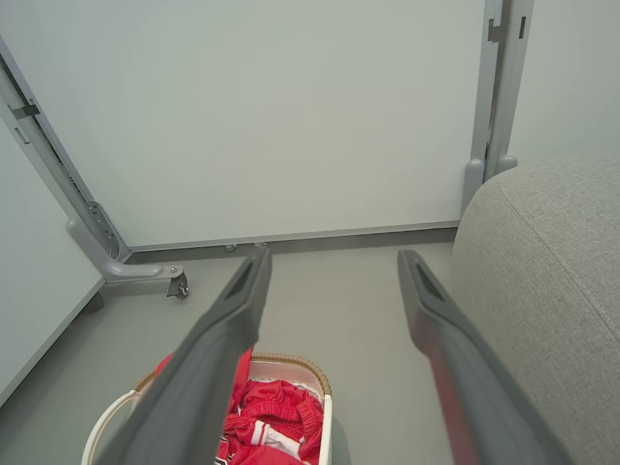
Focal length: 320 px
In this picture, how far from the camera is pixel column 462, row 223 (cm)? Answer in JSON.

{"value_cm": 48.8}

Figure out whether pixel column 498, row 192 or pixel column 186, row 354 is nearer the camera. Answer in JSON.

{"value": "pixel column 186, row 354"}

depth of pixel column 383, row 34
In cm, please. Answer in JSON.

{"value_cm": 57.8}

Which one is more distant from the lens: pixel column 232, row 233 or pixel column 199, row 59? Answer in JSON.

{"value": "pixel column 232, row 233"}

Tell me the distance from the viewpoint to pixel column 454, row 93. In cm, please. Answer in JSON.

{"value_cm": 61.8}

